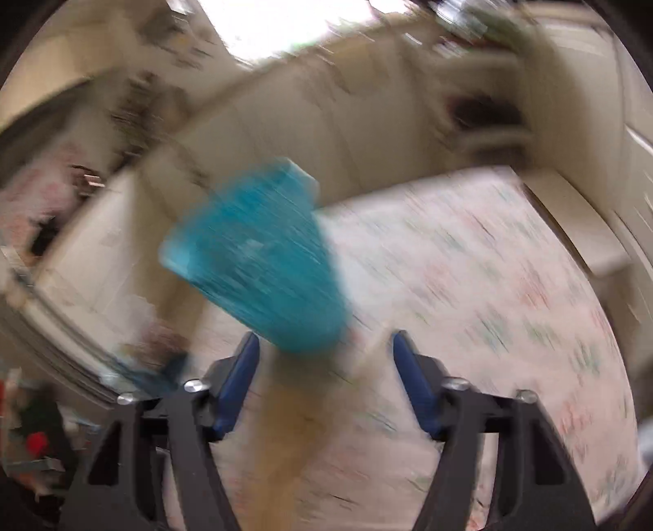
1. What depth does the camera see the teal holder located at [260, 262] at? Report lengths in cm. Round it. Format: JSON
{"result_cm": 17}
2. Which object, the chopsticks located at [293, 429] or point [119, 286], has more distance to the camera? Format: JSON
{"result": "point [119, 286]"}
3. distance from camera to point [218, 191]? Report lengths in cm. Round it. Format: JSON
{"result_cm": 121}
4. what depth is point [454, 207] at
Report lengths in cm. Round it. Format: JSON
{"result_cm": 31}
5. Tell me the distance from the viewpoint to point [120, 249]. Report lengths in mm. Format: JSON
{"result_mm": 986}
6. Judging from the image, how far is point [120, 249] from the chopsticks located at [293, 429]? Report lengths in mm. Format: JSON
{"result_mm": 1347}
